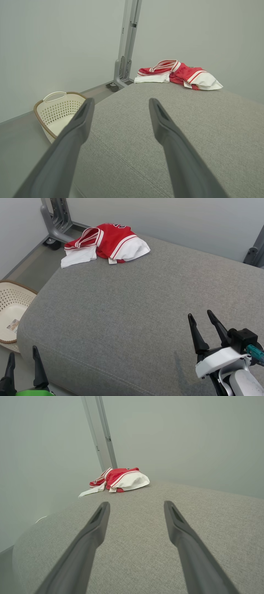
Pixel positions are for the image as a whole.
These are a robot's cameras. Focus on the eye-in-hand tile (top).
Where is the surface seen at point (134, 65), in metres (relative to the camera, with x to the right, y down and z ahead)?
(0.018, -0.234, 0.950)

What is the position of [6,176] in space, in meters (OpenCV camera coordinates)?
(-0.386, 0.242, 0.371)

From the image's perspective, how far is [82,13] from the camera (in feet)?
1.78

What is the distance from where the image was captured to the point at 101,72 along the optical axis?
32.42 inches

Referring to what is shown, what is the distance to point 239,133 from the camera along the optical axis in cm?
30.4

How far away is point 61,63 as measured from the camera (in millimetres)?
579

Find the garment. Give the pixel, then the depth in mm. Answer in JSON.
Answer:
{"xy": [184, 75], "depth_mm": 442}

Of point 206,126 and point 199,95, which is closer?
point 206,126

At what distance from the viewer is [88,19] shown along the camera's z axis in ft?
1.91

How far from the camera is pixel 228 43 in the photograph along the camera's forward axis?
0.66 metres

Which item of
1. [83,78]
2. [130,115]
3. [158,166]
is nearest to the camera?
[158,166]

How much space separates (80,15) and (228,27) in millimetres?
664

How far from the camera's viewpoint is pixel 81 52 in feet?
2.08

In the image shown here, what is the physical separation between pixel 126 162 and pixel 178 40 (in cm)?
72.6

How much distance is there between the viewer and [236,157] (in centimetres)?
25.3

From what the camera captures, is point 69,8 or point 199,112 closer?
point 199,112

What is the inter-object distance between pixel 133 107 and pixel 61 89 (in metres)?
0.48

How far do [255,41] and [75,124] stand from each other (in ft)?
2.70

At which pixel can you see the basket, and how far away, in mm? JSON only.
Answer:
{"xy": [59, 110], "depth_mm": 585}
